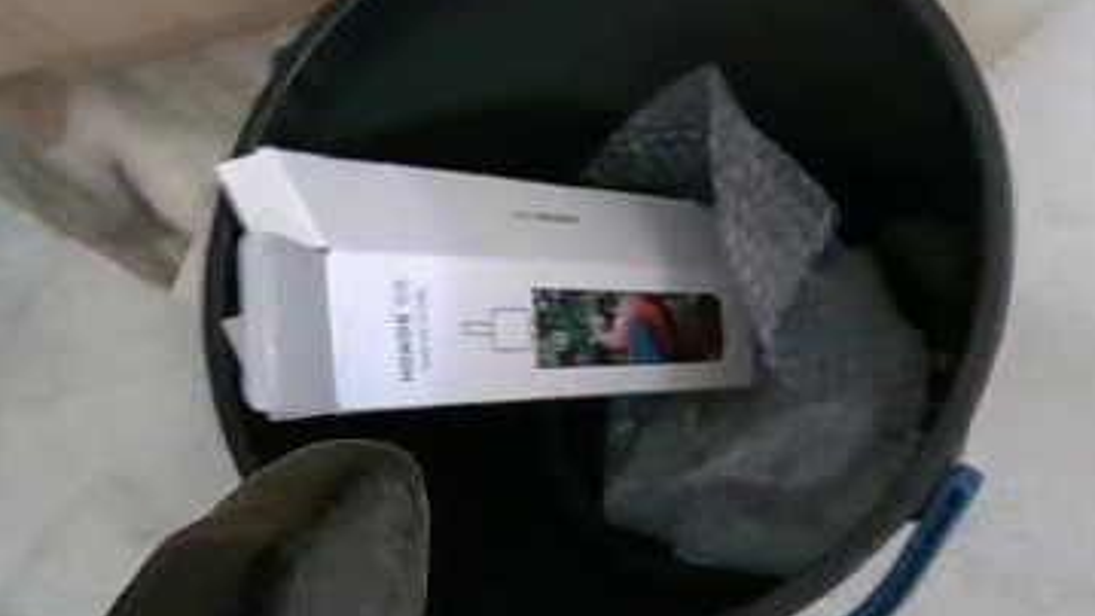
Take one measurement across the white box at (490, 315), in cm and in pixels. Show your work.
Actual size ≈ 9.6 cm
Opposite edges: (481, 178), (496, 400)
Size in pixels = √((496 − 481)² + (400 − 178)²) = 223 px
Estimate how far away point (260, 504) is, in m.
0.08
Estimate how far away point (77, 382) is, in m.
0.81
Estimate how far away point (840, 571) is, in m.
0.39
